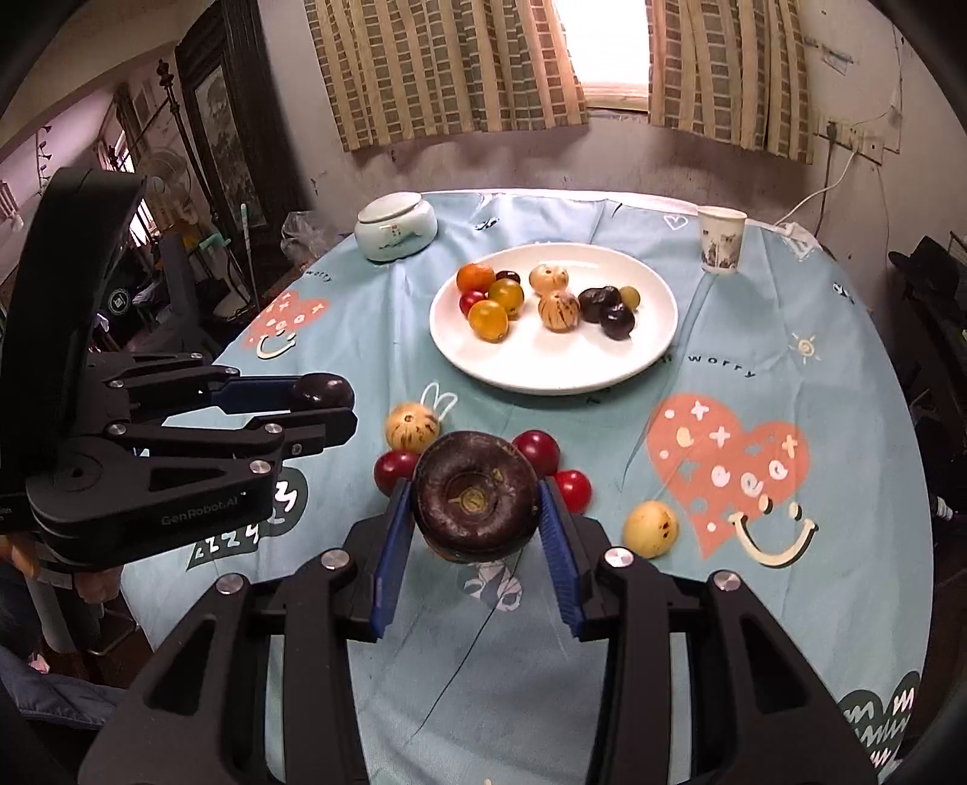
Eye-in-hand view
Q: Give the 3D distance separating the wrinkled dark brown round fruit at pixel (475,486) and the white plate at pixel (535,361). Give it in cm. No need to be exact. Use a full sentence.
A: The distance of the wrinkled dark brown round fruit at pixel (475,486) from the white plate at pixel (535,361) is about 25 centimeters.
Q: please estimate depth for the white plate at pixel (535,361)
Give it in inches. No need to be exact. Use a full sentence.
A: In camera coordinates, the white plate at pixel (535,361) has a depth of 14 inches.
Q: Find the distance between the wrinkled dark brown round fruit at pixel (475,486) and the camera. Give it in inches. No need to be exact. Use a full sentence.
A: In camera coordinates, the wrinkled dark brown round fruit at pixel (475,486) has a depth of 4 inches.
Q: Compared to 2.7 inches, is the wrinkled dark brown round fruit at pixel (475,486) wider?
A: no
